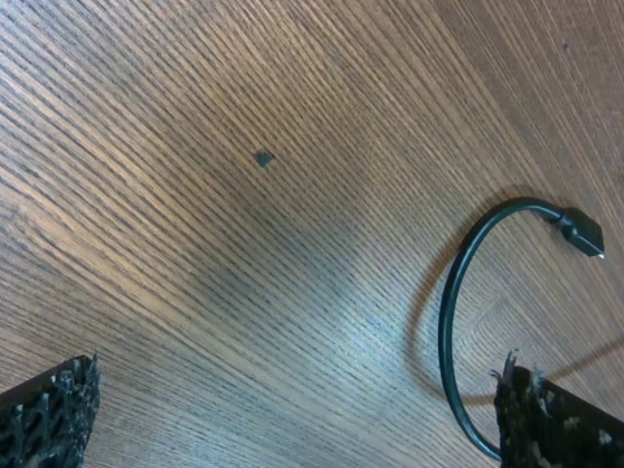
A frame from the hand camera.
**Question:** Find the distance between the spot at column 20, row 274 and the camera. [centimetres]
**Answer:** 11.8 cm

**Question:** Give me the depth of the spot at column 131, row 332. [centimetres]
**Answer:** 13.6 cm

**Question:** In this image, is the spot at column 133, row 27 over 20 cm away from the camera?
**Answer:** No

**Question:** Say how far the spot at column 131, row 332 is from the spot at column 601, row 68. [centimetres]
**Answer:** 20.2 cm

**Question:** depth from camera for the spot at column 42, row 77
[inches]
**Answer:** 4.1 in

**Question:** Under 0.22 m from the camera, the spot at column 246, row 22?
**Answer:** Yes

